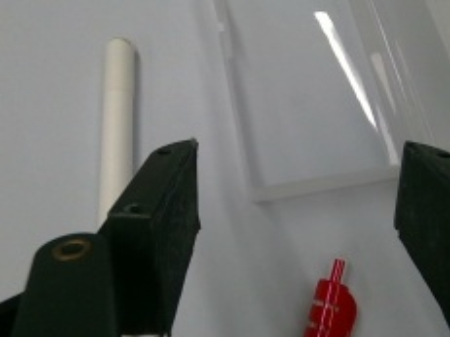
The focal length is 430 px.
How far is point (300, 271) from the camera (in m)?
0.166
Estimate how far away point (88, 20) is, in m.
0.212
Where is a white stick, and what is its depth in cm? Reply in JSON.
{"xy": [117, 92], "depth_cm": 18.5}
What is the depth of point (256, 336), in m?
0.158
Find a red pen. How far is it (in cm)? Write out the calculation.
Location: (334, 312)
Endpoints: (311, 314), (351, 324)
Apparent span = √((351 - 311)² + (324 - 314)²) = 41 px
True span ≈ 1.5 cm
Distance = focal length · true span / apparent span = 430 · 1.5 / 41 = 15.7 cm
